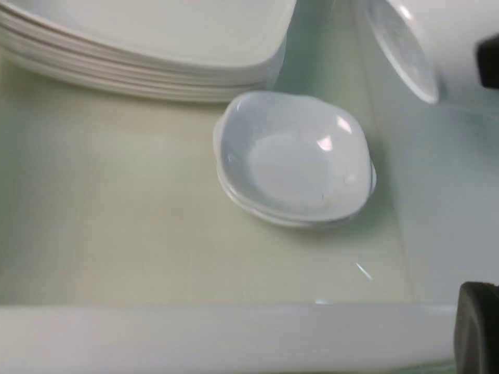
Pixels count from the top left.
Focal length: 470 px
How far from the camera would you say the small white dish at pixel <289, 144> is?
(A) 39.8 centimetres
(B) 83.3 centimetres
(A)

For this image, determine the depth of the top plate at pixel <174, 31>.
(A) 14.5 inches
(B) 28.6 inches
(A)

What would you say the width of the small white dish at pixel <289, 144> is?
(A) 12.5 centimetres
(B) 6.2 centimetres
(A)

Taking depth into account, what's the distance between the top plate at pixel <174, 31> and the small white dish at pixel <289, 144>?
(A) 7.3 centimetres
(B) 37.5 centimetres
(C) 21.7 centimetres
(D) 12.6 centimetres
(D)

